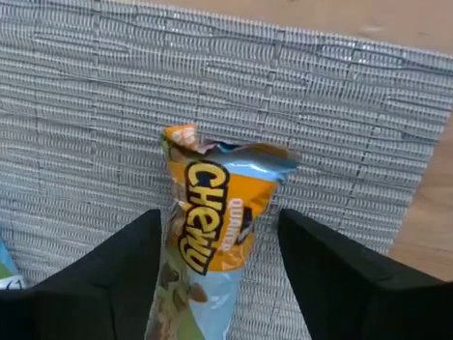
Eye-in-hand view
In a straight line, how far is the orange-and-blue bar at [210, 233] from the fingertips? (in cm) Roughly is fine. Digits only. 2
